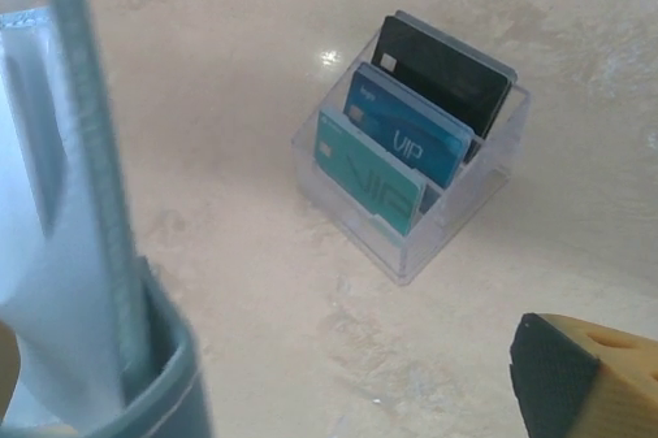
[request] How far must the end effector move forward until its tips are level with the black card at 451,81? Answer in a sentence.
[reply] In the gripper's forward direction, the gap from the tips to the black card at 451,81 measures 20.6 centimeters.
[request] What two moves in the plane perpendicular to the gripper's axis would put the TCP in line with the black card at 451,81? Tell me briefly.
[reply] It's 10.3 centimeters right and 2.0 centimeters down.
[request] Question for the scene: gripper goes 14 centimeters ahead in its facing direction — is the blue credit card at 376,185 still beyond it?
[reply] Yep.
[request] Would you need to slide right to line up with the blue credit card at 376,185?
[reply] Yep.
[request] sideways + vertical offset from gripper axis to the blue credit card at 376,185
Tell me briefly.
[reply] You'd move 6.5 centimeters right and 8.3 centimeters down.
